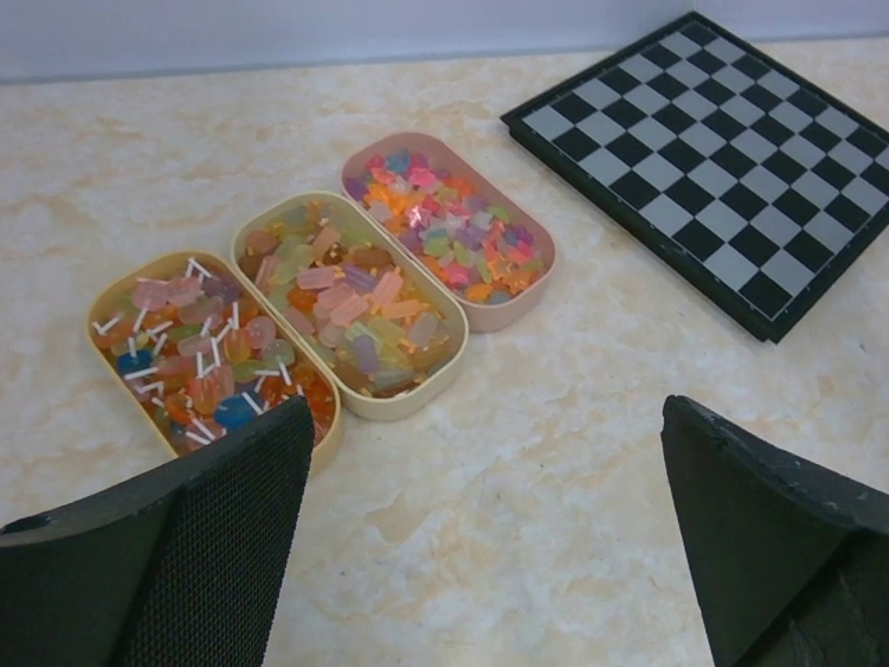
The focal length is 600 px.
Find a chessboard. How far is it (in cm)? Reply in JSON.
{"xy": [721, 156], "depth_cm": 56.9}
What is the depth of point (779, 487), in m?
0.090
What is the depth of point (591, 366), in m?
0.464
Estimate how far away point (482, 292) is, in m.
0.458
